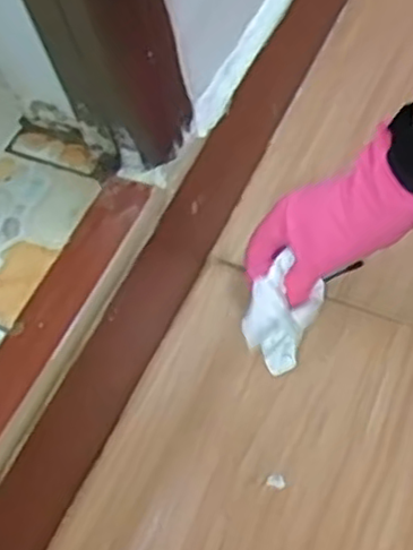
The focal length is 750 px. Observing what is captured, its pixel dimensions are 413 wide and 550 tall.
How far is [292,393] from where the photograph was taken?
0.57 meters

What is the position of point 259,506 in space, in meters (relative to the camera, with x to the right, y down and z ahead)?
(0.039, 0.165, 0.527)

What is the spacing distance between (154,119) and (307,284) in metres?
0.16

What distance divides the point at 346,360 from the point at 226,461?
0.12 meters

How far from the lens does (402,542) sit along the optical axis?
50.0 centimetres

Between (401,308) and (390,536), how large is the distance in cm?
17.7

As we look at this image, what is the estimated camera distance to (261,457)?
1.788ft

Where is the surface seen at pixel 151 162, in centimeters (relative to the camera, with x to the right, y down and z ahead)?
(-3.7, -7.7, 52.9)

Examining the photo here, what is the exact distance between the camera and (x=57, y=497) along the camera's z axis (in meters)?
0.54

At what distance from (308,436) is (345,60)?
357mm

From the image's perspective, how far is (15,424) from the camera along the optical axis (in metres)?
0.44

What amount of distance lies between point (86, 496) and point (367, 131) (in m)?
0.40

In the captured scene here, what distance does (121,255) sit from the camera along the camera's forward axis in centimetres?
50.0

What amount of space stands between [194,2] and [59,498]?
1.151 feet

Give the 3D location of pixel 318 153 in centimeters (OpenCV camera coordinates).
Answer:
(10.2, -10.8, 67.4)

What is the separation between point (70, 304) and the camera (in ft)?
1.59

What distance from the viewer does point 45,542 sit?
1.741ft

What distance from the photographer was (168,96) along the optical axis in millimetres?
502
